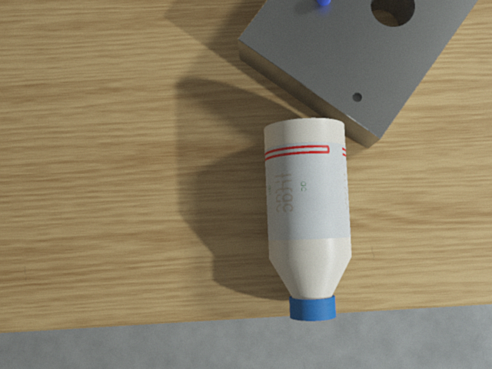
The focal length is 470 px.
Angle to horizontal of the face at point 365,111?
0°

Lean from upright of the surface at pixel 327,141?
63°

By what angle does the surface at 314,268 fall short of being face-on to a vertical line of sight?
29°

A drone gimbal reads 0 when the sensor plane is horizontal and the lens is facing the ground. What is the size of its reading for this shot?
6°

